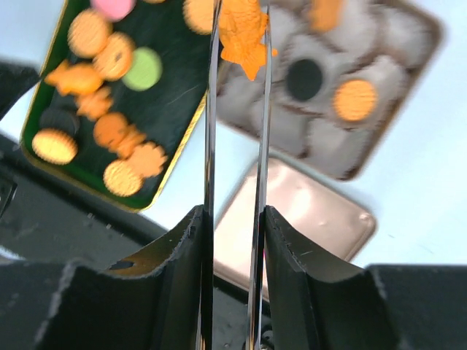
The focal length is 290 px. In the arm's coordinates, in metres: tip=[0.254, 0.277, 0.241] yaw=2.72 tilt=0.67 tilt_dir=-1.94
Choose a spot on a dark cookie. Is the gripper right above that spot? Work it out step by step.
Dark cookie: at (304, 79)
Where the gripper would land: (243, 152)
Offset right in the picture ≈ 0.071 m
Offset up in the picture ≈ 0.087 m
Picture right, in the arm's axes = (cos(yaw), sin(yaw)) = (cos(2.72), sin(2.72)) = (-0.912, 0.409)
Picture up, in the arm's axes = (-sin(yaw), cos(yaw)) = (-0.409, -0.912)
Move = offset right × picture right + offset up × picture up = 0.071 × (-0.912, 0.409) + 0.087 × (-0.409, -0.912) = (-0.100, -0.050) m
Goal = tip + move = (0.254, 0.277) + (-0.100, -0.050) = (0.154, 0.227) m
Distance to move = √((-0.100)² + (-0.050)²) = 0.112 m
Lined up (within 0.02 m)? 0.112 ≥ 0.02, so no
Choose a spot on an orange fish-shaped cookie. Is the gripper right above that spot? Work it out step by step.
Orange fish-shaped cookie: at (244, 37)
Where the gripper would land: (243, 152)
Offset right in the picture ≈ 0.004 m
Offset up in the picture ≈ 0.101 m
Picture right, in the arm's axes = (cos(yaw), sin(yaw)) = (cos(2.72), sin(2.72)) = (-0.912, 0.409)
Picture up, in the arm's axes = (-sin(yaw), cos(yaw)) = (-0.409, -0.912)
Move = offset right × picture right + offset up × picture up = 0.004 × (-0.912, 0.409) + 0.101 × (-0.409, -0.912) = (-0.045, -0.090) m
Goal = tip + move = (0.254, 0.277) + (-0.045, -0.090) = (0.209, 0.187) m
Distance to move = √((-0.045)² + (-0.090)²) = 0.101 m
Lined up (within 0.02 m)? 0.101 ≥ 0.02, so no
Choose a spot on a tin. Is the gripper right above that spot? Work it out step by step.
Tin: at (427, 44)
Where the gripper would land: (243, 152)
Offset right in the picture ≈ 0.193 m
Offset up in the picture ≈ 0.119 m
Picture right, in the arm's axes = (cos(yaw), sin(yaw)) = (cos(2.72), sin(2.72)) = (-0.912, 0.409)
Picture up, in the arm's axes = (-sin(yaw), cos(yaw)) = (-0.409, -0.912)
Move = offset right × picture right + offset up × picture up = 0.193 × (-0.912, 0.409) + 0.119 × (-0.409, -0.912) = (-0.225, -0.030) m
Goal = tip + move = (0.254, 0.277) + (-0.225, -0.030) = (0.029, 0.247) m
Distance to move = √((-0.225)² + (-0.030)²) = 0.227 m
Lined up (within 0.02 m)? 0.227 ≥ 0.02, so no
